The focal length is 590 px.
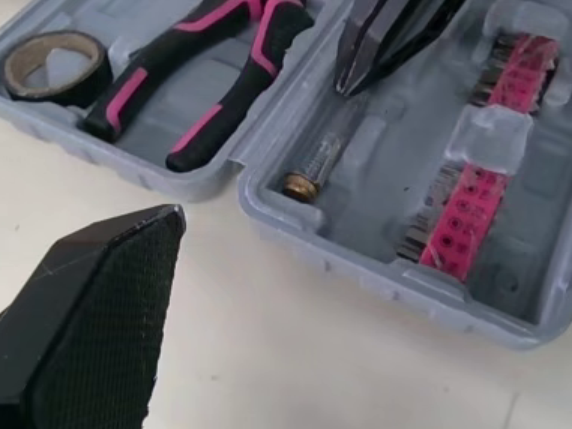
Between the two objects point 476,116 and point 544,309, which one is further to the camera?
point 476,116

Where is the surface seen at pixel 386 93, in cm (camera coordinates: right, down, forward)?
(4.2, -5.0, 24.4)

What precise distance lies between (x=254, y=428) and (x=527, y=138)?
14.3 cm

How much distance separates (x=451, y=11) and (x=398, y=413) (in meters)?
0.144

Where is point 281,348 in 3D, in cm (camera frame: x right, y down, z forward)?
(-0.1, 4.4, 19.7)

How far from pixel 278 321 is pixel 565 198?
4.62 inches

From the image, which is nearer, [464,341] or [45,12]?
[464,341]

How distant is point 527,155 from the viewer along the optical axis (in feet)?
0.743

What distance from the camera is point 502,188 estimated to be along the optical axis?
0.210 meters

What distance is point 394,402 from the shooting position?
7.41 inches

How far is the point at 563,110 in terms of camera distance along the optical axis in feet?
0.765

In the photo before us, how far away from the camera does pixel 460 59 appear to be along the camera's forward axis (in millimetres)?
251

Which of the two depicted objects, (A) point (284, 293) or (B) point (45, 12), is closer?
(A) point (284, 293)

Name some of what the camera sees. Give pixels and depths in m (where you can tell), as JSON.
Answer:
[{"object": "tool case", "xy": [129, 164], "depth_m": 0.221}, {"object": "clear-handled driver", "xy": [328, 155]}]

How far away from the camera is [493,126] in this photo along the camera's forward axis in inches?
8.83

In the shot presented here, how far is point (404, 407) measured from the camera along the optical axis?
18.7 cm

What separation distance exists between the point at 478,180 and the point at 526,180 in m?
0.024

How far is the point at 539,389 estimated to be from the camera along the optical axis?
189 mm
